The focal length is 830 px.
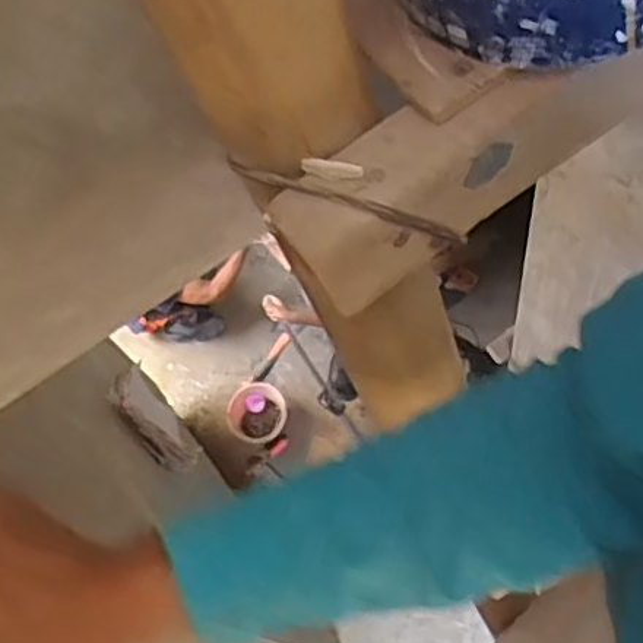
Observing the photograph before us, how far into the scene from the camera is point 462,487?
0.35m

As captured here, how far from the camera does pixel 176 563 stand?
32.6cm

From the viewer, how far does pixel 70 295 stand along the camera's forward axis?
1.722 ft

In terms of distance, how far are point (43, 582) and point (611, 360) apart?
23.1 cm

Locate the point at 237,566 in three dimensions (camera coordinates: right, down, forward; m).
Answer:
(-0.030, 0.095, 0.330)

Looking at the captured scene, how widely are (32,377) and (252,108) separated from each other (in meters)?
0.33

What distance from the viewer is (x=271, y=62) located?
0.28 meters

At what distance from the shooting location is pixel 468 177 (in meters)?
0.31

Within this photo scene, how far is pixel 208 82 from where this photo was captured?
0.29 metres

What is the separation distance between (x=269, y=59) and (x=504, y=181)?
0.10 metres

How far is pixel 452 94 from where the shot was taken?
296 millimetres

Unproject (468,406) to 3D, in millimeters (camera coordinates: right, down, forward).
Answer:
(69, 39, 374)

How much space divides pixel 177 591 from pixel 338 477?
0.253ft

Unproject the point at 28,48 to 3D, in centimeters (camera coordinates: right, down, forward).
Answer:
(-12.5, -11.9, 37.9)

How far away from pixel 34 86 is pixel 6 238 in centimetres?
9.5

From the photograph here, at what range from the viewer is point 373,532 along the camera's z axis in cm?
34.3

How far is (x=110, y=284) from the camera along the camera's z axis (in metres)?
0.54
